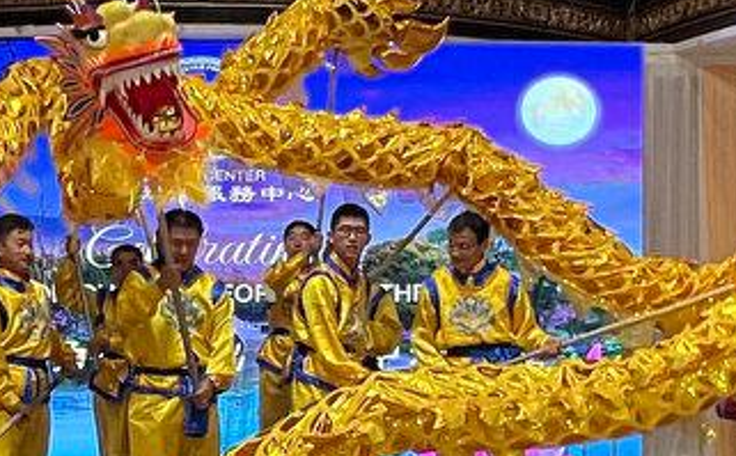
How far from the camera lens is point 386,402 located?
4.87 meters

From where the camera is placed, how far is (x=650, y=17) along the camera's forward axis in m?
8.83

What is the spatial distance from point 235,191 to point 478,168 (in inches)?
98.3

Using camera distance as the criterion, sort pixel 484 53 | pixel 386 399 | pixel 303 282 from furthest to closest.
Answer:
pixel 484 53 > pixel 303 282 > pixel 386 399

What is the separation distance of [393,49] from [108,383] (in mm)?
1883

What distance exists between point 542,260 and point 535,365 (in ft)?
1.87

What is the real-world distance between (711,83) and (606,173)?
0.85 m

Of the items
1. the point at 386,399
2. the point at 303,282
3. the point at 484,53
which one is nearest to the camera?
the point at 386,399

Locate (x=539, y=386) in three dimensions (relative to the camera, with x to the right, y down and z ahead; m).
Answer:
(0.61, 0.56, 5.05)

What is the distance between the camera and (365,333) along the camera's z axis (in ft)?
20.1

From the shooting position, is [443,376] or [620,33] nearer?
[443,376]

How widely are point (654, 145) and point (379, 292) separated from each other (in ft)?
7.99

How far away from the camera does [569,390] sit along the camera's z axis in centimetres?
507

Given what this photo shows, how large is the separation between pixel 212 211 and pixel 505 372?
3094 millimetres

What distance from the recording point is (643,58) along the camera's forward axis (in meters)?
8.25

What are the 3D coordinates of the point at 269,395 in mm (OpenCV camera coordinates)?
(-457, 779, 6504)

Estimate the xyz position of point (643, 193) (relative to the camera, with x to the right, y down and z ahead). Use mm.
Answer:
(1564, -193, 8200)

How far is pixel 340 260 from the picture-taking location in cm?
599

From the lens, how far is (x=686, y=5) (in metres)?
8.43

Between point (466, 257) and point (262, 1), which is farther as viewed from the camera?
point (262, 1)

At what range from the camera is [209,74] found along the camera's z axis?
7.84 meters

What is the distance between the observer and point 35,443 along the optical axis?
5.61 m

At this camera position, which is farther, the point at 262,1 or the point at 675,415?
the point at 262,1
